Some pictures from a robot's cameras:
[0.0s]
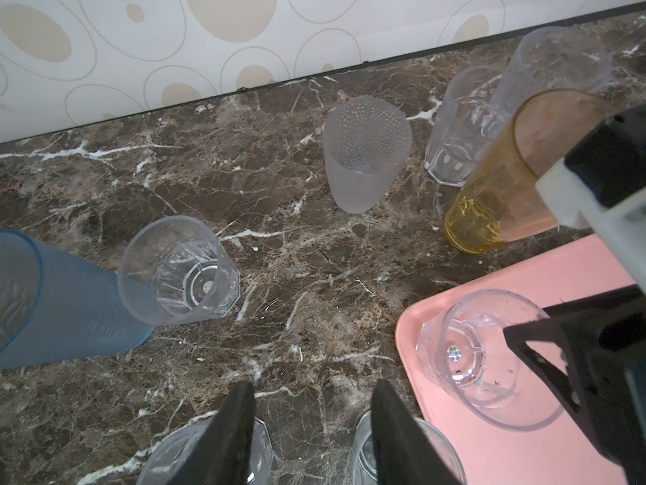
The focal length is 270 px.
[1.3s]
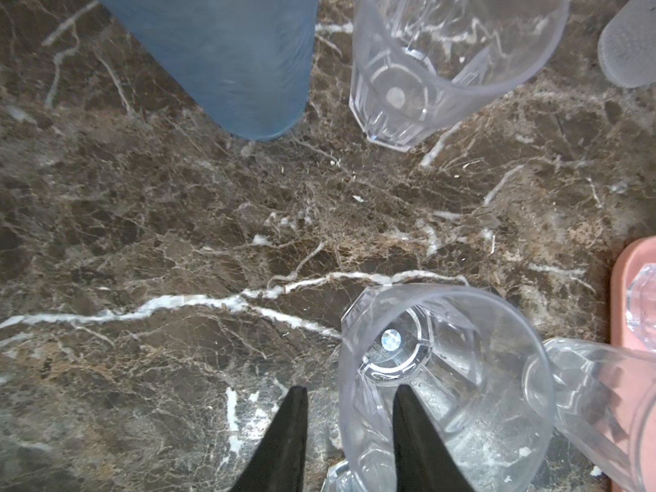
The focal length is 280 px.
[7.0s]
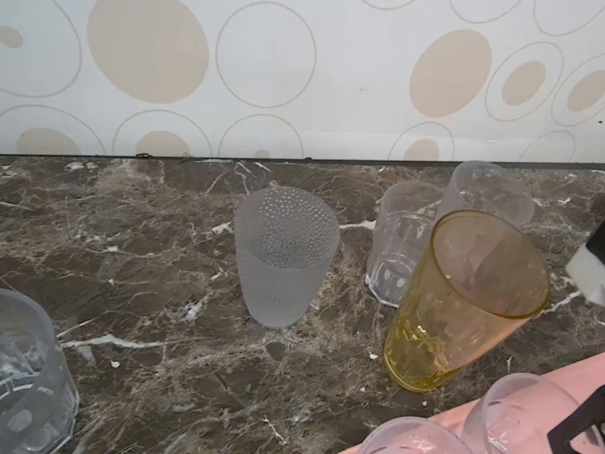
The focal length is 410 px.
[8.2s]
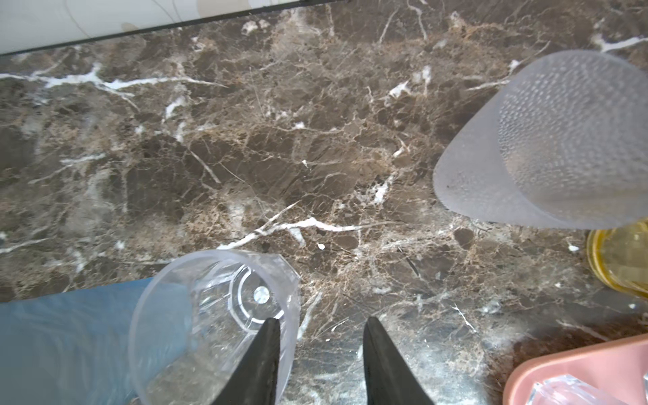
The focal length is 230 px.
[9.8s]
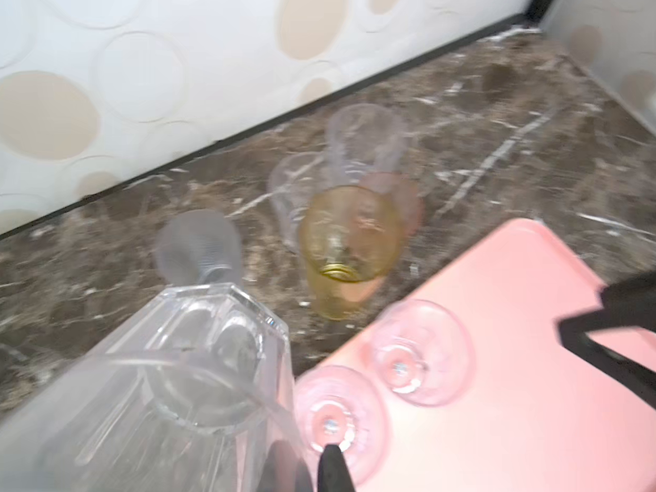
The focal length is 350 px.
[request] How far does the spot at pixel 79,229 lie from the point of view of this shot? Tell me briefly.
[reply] Around 425 mm.
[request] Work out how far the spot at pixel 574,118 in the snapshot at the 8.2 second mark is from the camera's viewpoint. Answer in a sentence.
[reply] The spot at pixel 574,118 in the snapshot at the 8.2 second mark sits about 117 mm away.
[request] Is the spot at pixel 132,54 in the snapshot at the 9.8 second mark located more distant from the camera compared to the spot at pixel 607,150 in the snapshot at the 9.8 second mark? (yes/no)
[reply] no
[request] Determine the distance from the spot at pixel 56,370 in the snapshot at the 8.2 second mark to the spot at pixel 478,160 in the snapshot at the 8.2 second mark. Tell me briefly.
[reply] Just about 211 mm.
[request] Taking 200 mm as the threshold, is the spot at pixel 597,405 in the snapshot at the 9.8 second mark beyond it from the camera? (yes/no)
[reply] yes
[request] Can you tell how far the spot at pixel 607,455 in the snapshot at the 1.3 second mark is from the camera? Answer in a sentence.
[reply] That's 129 mm.
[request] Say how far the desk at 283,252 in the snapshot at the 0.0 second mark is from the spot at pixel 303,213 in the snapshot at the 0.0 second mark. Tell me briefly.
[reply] Approximately 50 mm.
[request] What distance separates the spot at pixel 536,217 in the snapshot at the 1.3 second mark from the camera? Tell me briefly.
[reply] Roughly 194 mm from the viewpoint.
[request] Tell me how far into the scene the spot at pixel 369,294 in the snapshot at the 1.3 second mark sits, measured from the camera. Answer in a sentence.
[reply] The camera is 186 mm from the spot at pixel 369,294 in the snapshot at the 1.3 second mark.
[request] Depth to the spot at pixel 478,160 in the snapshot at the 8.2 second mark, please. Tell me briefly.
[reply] About 115 mm.
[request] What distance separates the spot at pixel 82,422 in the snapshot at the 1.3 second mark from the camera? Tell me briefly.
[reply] Roughly 176 mm from the viewpoint.
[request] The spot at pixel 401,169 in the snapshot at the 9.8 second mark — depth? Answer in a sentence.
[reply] That's 486 mm.
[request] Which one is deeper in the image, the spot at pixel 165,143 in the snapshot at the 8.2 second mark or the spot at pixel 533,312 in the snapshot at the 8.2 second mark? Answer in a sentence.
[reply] It would be the spot at pixel 165,143 in the snapshot at the 8.2 second mark.
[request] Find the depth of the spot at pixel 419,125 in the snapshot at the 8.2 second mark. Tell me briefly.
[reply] Looks like 205 mm.
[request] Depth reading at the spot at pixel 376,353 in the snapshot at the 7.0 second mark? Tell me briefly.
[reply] Close to 354 mm.
